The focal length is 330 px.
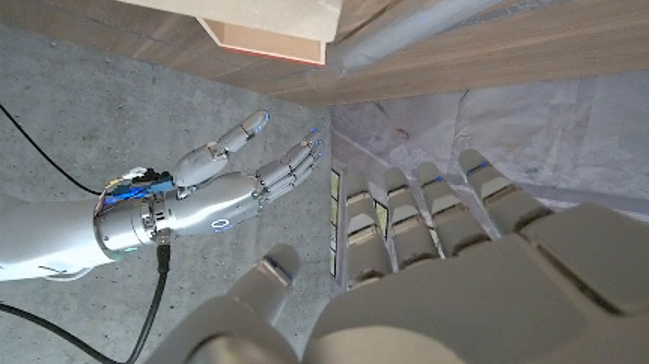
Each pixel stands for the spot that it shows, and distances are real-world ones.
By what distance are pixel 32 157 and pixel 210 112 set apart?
14.44 inches

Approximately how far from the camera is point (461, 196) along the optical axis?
0.675m

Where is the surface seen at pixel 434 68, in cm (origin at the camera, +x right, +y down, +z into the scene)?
(20.5, -19.3, 59.3)

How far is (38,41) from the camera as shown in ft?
2.570

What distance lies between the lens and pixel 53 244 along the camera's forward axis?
0.413 metres

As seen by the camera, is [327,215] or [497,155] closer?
[497,155]

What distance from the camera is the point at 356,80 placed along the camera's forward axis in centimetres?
75.3

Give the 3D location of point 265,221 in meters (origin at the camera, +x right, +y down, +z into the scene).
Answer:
(-0.179, 0.118, 1.123)

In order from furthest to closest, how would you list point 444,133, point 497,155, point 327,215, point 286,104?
point 327,215, point 286,104, point 444,133, point 497,155

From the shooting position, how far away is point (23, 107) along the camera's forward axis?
0.783m

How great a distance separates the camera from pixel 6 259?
40.5cm

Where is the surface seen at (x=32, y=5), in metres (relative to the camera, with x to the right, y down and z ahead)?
(-0.462, -0.263, 0.623)

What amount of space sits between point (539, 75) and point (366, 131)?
1.598 ft

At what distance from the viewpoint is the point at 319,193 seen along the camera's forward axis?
1211 millimetres

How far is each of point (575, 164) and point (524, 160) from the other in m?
0.087

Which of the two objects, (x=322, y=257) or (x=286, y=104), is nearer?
(x=286, y=104)

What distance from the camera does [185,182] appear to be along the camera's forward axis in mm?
413

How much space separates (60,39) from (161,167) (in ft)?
1.008

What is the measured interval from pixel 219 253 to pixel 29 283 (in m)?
0.388

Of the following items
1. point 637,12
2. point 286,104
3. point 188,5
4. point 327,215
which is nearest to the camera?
point 188,5

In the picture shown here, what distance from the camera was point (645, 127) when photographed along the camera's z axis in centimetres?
43.1

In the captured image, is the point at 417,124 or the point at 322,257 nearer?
the point at 417,124

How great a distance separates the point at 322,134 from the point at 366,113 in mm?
254
